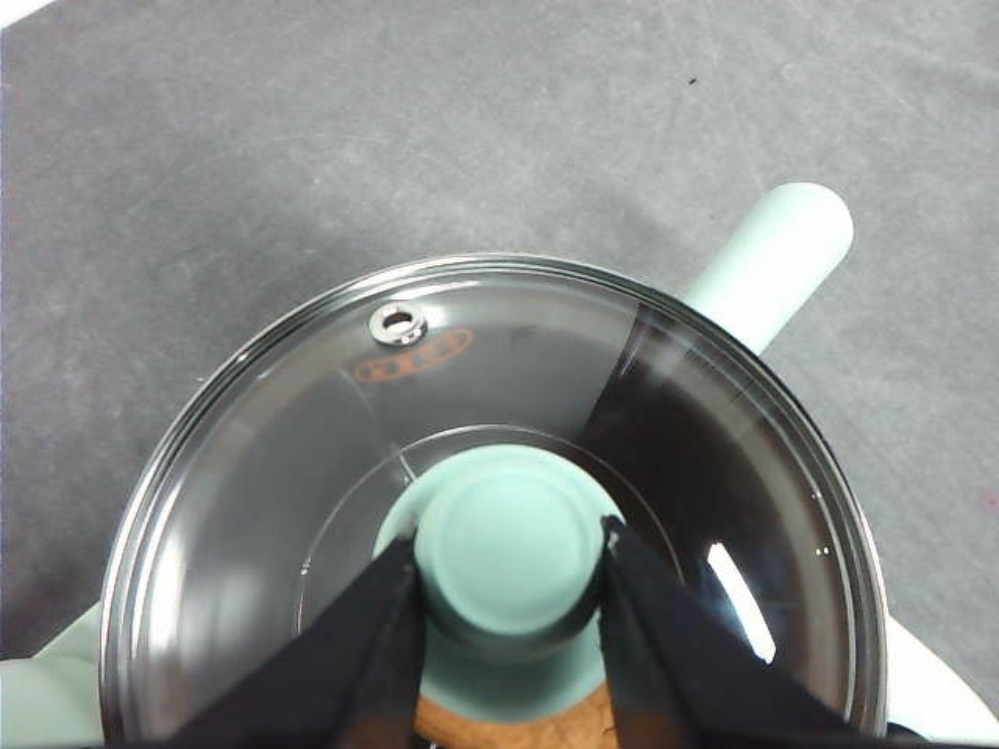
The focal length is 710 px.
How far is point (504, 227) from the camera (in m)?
0.355
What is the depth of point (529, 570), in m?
0.109
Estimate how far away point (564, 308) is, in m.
0.178
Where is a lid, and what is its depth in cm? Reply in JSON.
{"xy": [425, 362], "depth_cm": 17.2}
